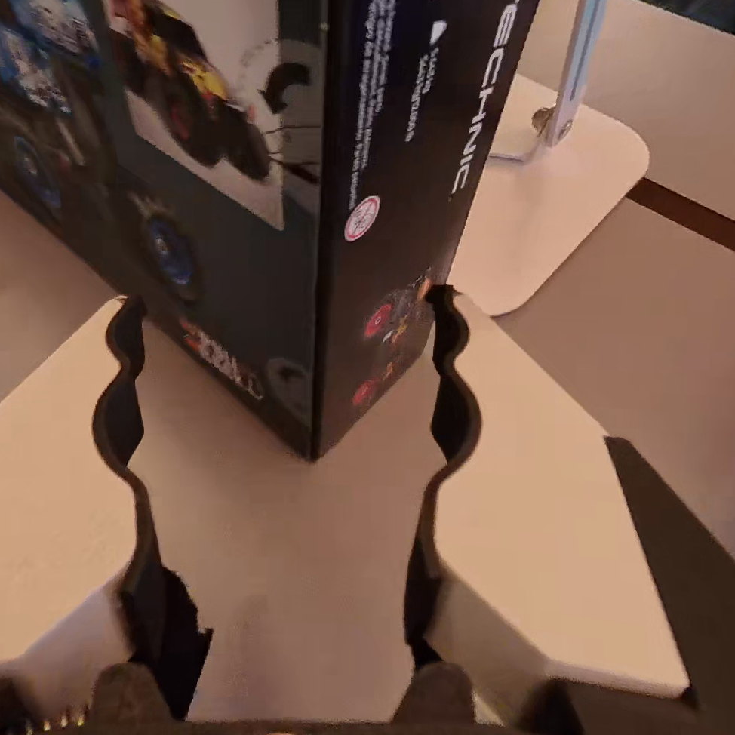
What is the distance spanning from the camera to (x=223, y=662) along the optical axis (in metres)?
0.195

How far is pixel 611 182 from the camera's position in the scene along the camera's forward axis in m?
0.326

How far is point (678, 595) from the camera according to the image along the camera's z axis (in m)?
0.074

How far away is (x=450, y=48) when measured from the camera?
0.123 meters

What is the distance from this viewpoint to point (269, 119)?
114 mm

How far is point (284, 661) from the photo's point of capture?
0.649ft

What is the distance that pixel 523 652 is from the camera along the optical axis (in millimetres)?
67

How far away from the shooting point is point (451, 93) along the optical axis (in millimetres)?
136

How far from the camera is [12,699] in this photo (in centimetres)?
5.6

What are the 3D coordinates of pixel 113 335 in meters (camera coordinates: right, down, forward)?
(-0.049, -0.006, 0.108)

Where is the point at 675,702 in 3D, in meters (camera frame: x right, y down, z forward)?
(0.029, 0.032, 0.064)
